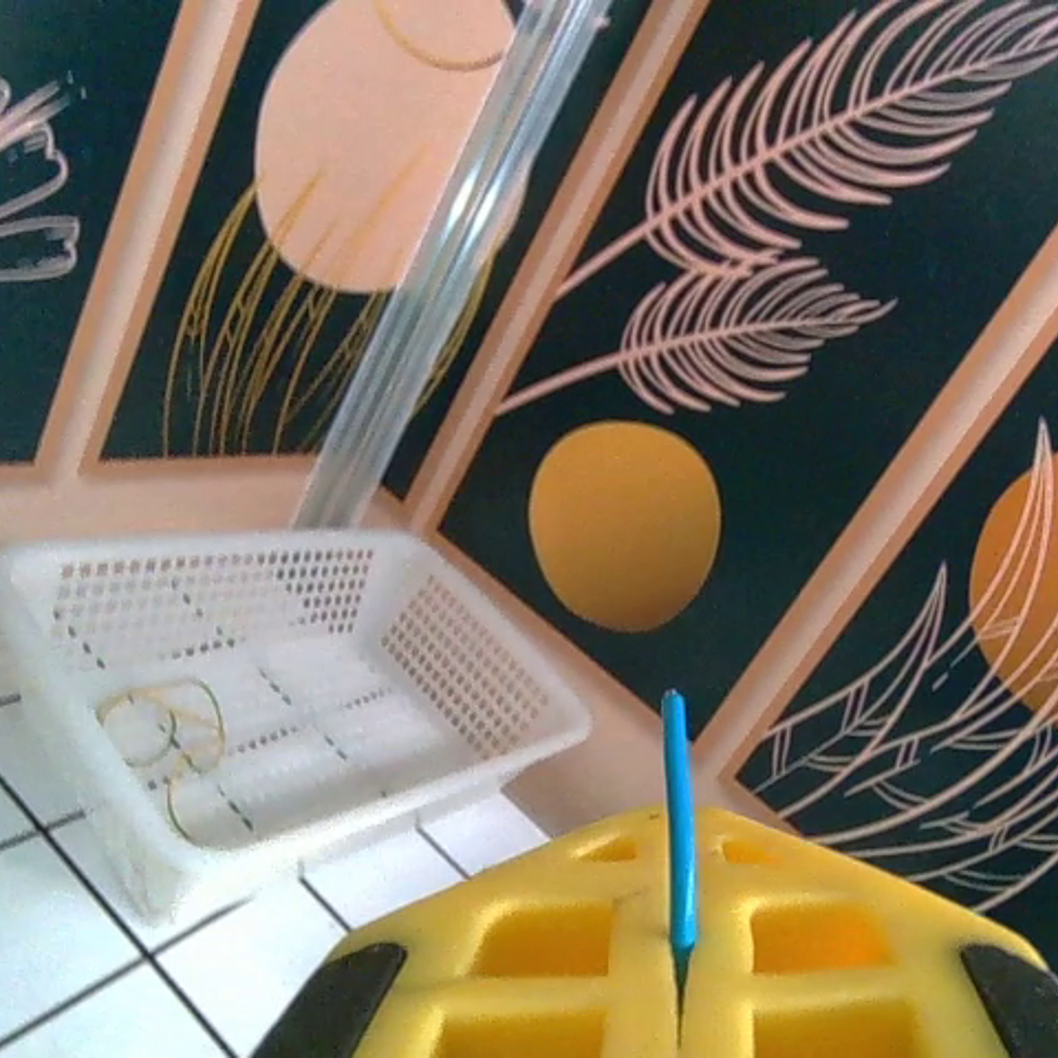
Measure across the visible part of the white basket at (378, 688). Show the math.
Physical span ≈ 32.3 cm
Opposite edges: (50, 752), (465, 578)
Apparent span = √((465 − 50)² + (752 − 578)²) = 450 px
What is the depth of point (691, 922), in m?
0.07
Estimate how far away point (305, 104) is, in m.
0.57
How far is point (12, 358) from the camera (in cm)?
52.1
